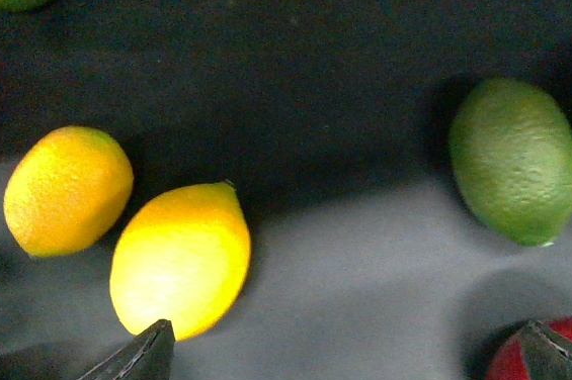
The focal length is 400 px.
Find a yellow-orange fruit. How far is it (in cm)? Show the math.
Location: (69, 191)
Endpoints: (17, 241), (117, 142)
Size in the image = √((117 - 17)² + (241 - 142)²) = 141 px
True size ≈ 7.3 cm
Distance = focal length · true size / size in the image = 400 · 7.3 / 141 = 20.7 cm
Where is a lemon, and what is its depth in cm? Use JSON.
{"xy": [180, 261], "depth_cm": 18.5}
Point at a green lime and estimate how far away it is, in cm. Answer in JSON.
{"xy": [515, 161], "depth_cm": 18.2}
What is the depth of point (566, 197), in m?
0.183
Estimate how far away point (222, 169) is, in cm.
24.6
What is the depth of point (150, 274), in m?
0.186
